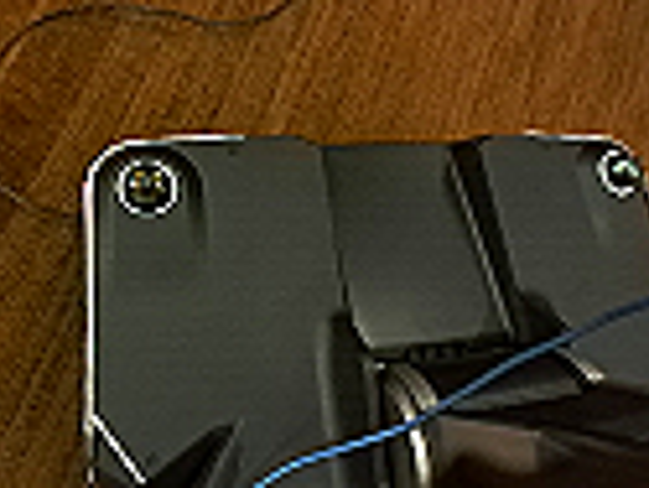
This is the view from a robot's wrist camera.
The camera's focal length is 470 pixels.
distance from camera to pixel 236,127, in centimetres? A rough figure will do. Around 76 cm.
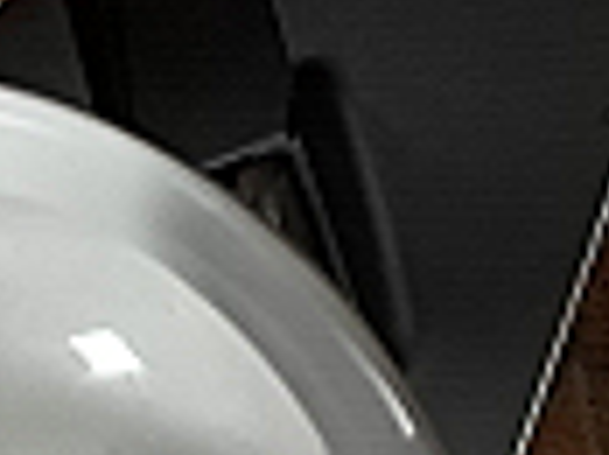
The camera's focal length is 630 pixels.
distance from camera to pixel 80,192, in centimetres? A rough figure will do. Around 12 cm.
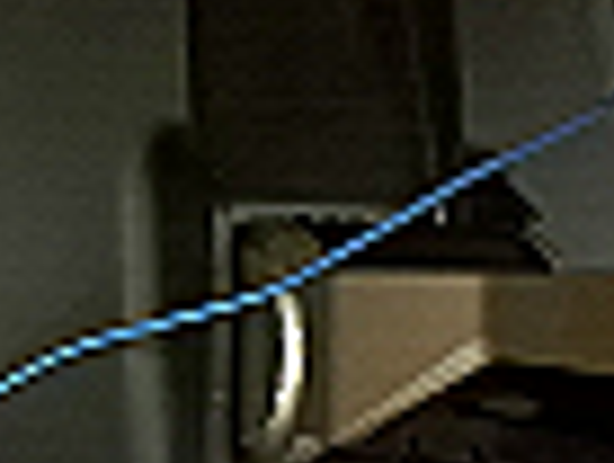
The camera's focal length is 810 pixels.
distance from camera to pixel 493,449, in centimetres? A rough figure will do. Around 31 cm.
